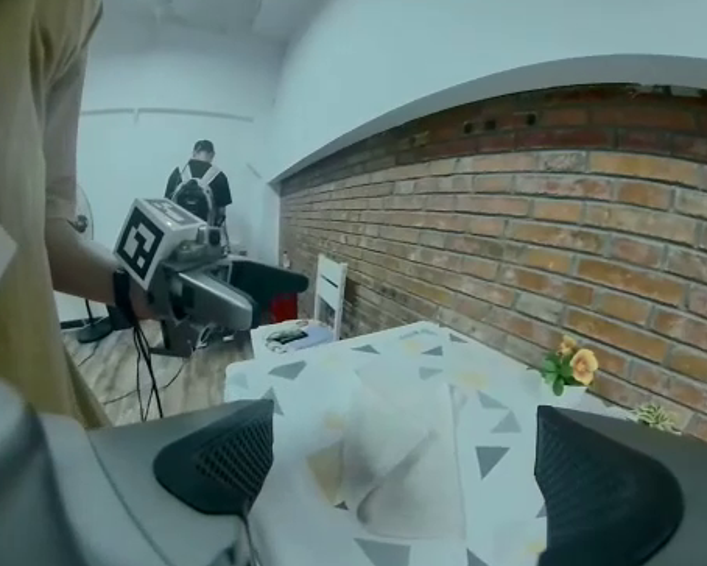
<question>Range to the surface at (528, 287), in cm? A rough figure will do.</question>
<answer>45 centimetres.</answer>
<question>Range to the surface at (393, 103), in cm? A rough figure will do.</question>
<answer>The surface at (393, 103) sits about 63 centimetres away.</answer>
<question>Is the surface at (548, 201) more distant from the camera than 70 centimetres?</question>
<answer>no</answer>
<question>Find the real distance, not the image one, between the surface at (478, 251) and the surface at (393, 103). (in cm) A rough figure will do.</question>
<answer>Roughly 54 centimetres in a straight line.</answer>
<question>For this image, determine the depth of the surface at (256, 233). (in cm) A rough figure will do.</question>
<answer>About 253 centimetres.</answer>
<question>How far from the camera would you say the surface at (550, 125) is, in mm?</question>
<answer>Roughly 359 millimetres from the viewpoint.</answer>
